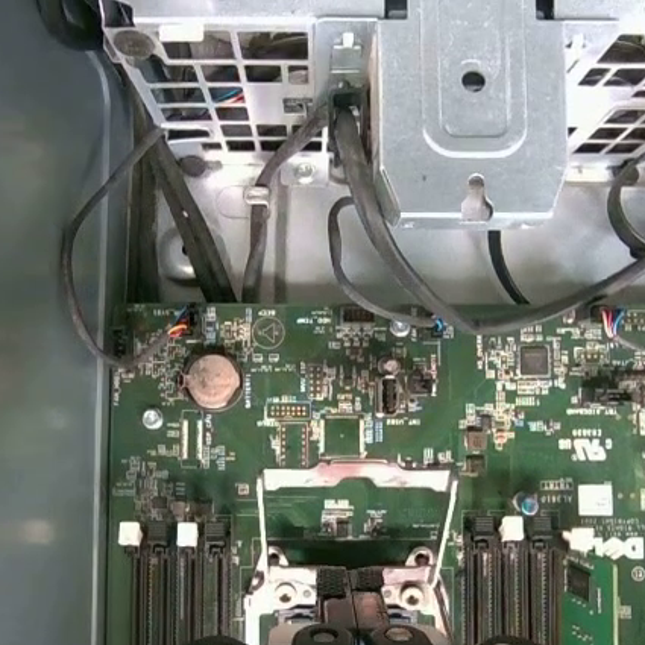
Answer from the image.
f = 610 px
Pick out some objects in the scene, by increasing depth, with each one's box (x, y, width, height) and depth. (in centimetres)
1. black cable: [328, 197, 106, 131], 18.1 cm
2. black cable: [59, 127, 109, 242], 19.3 cm
3. black cable: [241, 105, 88, 199], 20.5 cm
4. black memory slot: [502, 542, 28, 95], 22.1 cm
5. black memory slot: [202, 522, 29, 114], 22.3 cm
6. black cable: [487, 231, 43, 74], 23.6 cm
7. black cable: [152, 138, 86, 164], 24.3 cm

